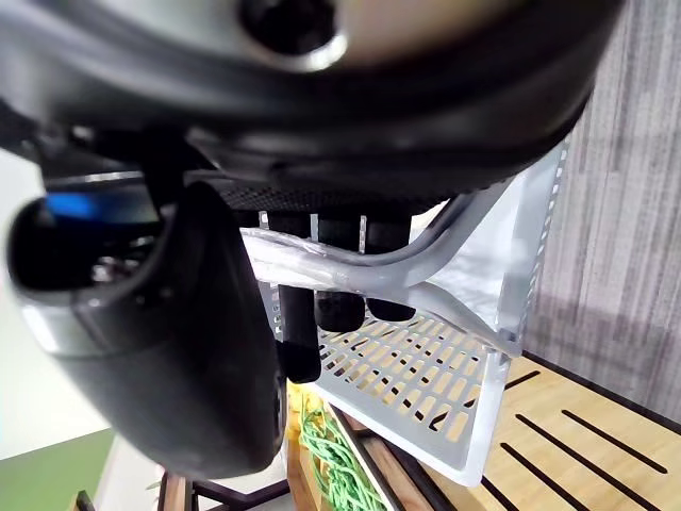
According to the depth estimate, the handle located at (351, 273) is 86 mm from the camera.
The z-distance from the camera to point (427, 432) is 258 mm.
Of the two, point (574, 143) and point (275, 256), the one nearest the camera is point (275, 256).
